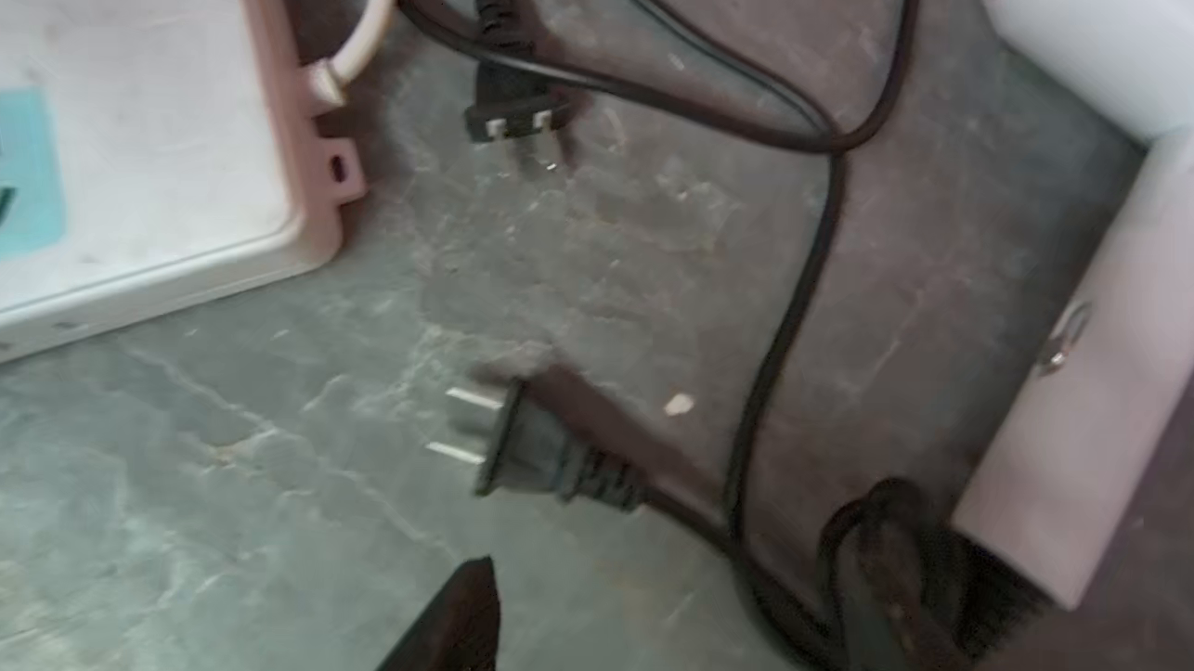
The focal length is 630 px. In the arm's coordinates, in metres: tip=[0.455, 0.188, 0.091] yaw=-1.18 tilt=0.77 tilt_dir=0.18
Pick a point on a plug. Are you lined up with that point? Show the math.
Plug: at (537, 458)
Where the gripper would land if it went straight down: (617, 530)
Error right in the image ≈ -0.022 m
Error up in the image ≈ 0.018 m
Image right, in the arm's axes = (cos(yaw), sin(yaw)) = (cos(-1.18), sin(-1.18)) = (0.381, -0.925)
Image up, in the arm's axes = (-sin(yaw), cos(yaw)) = (0.925, 0.381)
Move = error right × image right + error up × image up = -0.022 × (0.381, -0.925) + 0.018 × (0.925, 0.381) = (0.008, 0.027) m
Goal = tip + move = (0.455, 0.188) + (0.008, 0.027) = (0.463, 0.215) m
Distance to move = √(0.008² + 0.027²) = 0.028 m
Lined up (within 0.02 m)? 0.028 ≥ 0.02, so no
